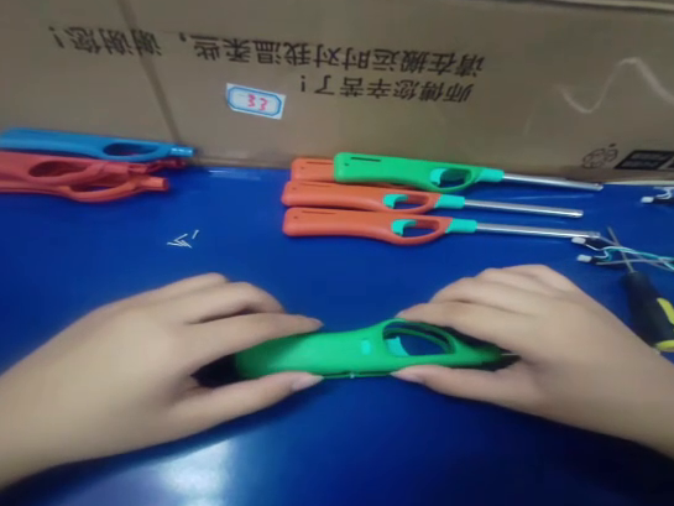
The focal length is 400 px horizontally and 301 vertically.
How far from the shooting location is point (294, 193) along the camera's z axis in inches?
13.30

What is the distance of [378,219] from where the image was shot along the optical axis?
32.3 cm

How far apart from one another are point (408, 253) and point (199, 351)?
200mm

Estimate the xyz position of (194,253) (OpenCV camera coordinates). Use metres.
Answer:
(-0.109, 0.002, 0.306)

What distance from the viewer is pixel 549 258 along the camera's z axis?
328 millimetres

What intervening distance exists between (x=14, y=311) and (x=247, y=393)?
0.229 metres

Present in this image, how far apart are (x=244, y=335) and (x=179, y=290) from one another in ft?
0.153

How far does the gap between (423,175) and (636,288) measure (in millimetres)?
206

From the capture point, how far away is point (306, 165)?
364 millimetres

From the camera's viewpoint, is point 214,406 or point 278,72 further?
point 278,72

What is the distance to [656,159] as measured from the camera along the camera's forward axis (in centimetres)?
39.6

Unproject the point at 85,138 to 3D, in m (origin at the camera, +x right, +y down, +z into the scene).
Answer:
(-0.201, -0.120, 0.334)

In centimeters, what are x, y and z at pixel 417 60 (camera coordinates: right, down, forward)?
(5.6, -17.5, 29.7)

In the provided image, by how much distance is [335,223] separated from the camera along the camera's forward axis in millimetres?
314

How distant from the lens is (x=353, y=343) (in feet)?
0.710

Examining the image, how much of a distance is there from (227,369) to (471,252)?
22.1cm

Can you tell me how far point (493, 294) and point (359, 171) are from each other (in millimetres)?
196

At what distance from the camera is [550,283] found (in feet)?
0.733

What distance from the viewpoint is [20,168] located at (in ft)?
1.003

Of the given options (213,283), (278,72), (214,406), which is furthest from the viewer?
(278,72)

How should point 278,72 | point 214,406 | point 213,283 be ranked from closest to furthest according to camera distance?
point 214,406 → point 213,283 → point 278,72
